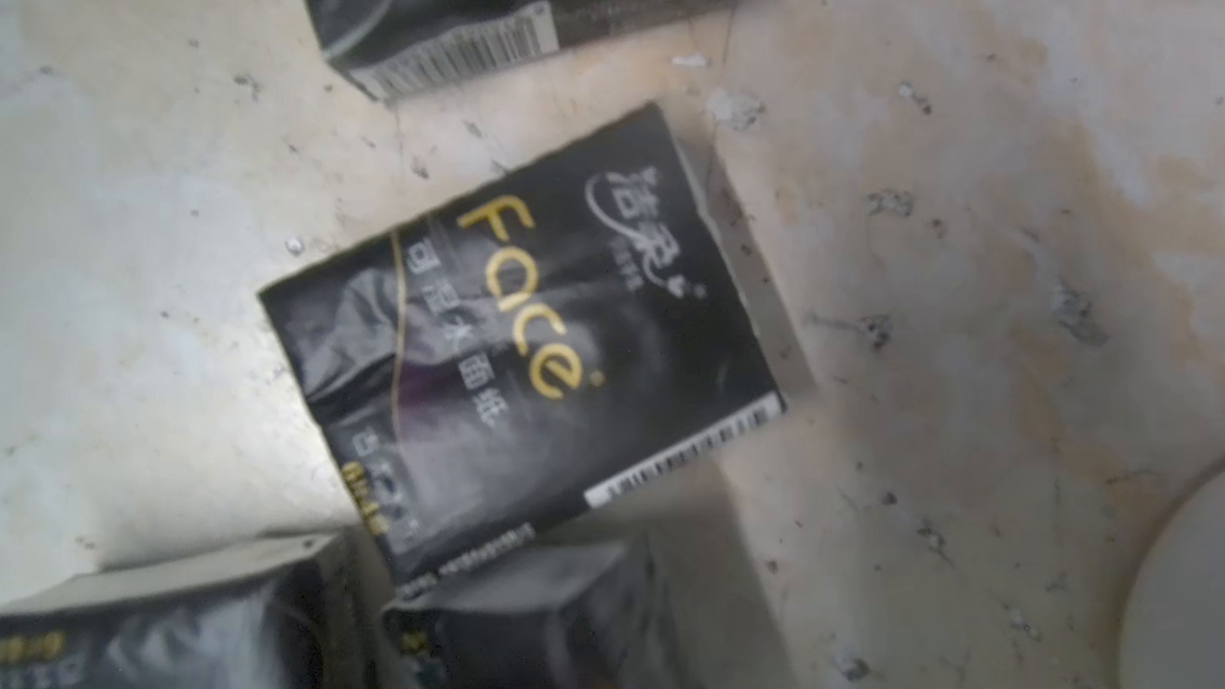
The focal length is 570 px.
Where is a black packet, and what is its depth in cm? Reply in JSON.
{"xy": [524, 355], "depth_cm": 7.7}
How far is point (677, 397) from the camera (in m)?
0.08
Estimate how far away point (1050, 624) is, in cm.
11.6
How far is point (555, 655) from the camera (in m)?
0.08
